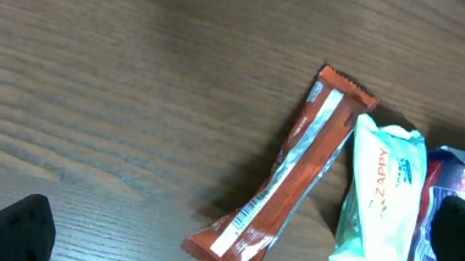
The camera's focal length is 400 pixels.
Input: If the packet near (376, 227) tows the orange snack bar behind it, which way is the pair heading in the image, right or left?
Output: right
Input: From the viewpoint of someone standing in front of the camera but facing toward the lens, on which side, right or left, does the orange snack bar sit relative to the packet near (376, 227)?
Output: right
